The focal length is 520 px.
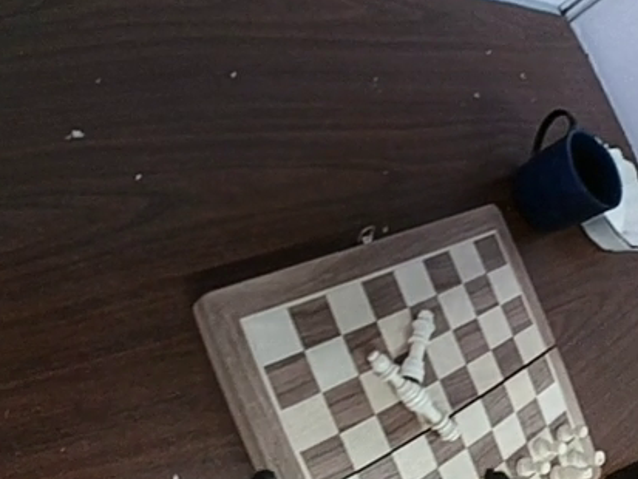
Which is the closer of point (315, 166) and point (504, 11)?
point (315, 166)

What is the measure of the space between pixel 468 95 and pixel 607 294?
0.927 feet

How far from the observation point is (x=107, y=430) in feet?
0.943

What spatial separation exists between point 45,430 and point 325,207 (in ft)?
0.848

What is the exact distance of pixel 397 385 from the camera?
0.345 m

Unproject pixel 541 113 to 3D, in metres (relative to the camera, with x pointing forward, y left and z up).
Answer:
(0.593, -0.274, 0.157)

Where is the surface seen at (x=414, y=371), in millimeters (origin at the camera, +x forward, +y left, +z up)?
(345, -64, -91)

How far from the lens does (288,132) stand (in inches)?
16.34

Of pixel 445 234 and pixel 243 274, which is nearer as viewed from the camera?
pixel 243 274

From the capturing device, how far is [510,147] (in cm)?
53.9

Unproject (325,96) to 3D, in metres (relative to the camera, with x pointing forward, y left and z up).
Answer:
(0.444, -0.004, 0.124)

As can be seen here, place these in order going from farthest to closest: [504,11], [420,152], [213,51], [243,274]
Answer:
[504,11] > [420,152] > [213,51] > [243,274]

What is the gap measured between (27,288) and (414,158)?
0.339 m

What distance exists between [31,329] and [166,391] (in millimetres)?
93

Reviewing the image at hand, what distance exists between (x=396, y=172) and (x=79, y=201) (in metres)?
0.264

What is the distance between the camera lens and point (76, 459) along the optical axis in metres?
0.273

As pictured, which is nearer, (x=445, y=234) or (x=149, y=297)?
(x=149, y=297)

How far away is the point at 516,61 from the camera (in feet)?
1.994

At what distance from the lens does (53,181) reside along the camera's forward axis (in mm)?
319

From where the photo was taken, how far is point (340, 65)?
18.29 inches

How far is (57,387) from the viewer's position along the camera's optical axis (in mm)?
283

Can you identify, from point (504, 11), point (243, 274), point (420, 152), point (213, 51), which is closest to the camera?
point (243, 274)
